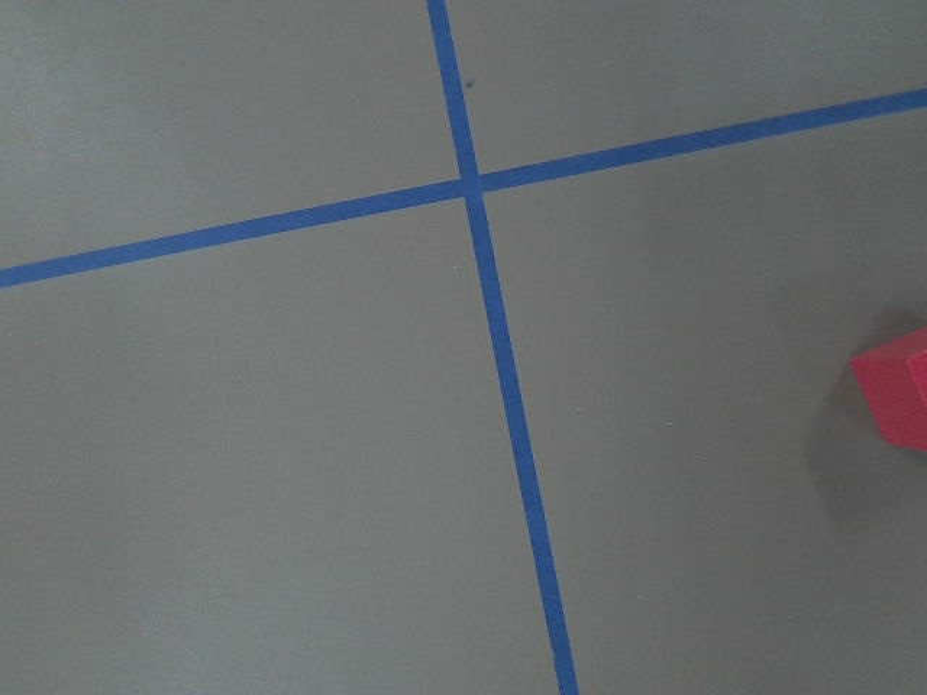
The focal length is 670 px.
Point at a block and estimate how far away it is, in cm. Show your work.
Pixel: (895, 388)
Edges: (888, 342), (888, 442)
Size in pixels = 442 − 342 = 100 px
Physical size ≈ 5.2 cm
Distance from the camera = focal length × physical size ÷ size in pixels = 670 × 5.2 ÷ 100 = 34.8 cm
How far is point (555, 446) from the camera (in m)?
0.362
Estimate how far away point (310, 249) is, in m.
0.367
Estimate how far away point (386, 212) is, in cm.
36.6
